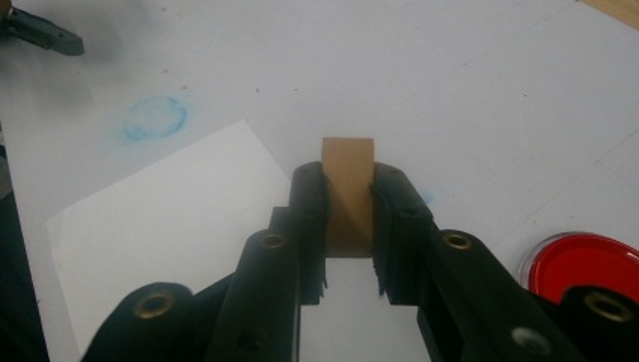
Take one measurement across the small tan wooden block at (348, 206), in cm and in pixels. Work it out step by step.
Real span: about 3.7 cm
Edges: (348, 138), (348, 257)
Span in the image = 257 - 138 = 119 px
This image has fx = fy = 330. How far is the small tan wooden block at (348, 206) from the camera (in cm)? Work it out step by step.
Depth = focal length * real span / span in the image = 330 * 3.7 / 119 = 10.3 cm
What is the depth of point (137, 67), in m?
0.284
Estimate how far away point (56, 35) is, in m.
0.230
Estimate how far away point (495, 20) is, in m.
0.301
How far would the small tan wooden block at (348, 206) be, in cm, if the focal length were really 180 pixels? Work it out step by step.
Depth = focal length * real span / span in the image = 180 * 3.7 / 119 = 5.6 cm
